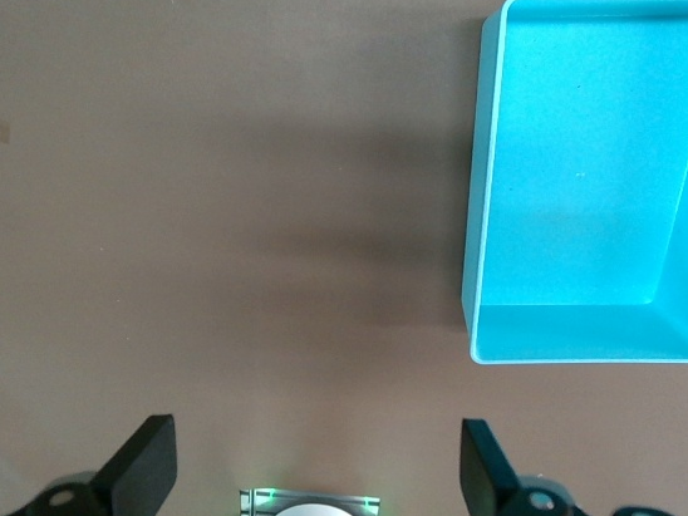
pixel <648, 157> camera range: 48.0 centimetres
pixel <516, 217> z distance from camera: 51.0 centimetres
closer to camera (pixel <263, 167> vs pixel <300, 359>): pixel <263, 167>
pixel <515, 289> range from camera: 54.1 centimetres
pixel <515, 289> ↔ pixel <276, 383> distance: 30.7 centimetres
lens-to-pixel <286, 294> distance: 55.6 centimetres
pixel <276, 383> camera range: 60.4 centimetres
